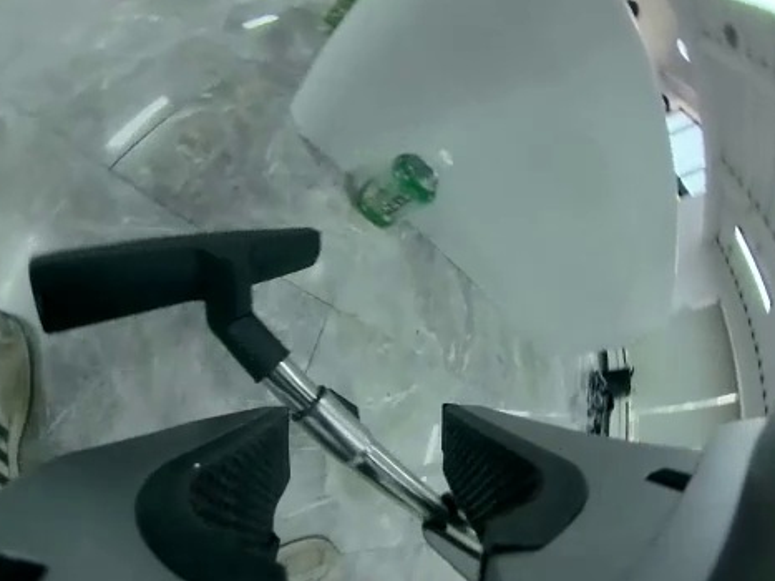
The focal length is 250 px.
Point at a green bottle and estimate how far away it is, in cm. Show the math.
Position in the image: (385, 198)
Opposite edges: (383, 173), (412, 210)
Apparent span = sqrt((412 - 383)**2 + (210 - 173)**2) = 47 px
Real span ~ 8.8 cm
Depth = focal length * real span / apparent span = 250 * 8.8 / 47 = 46.8 cm
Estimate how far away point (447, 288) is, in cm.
66.5
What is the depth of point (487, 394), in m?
0.689
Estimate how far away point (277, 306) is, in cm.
36.6
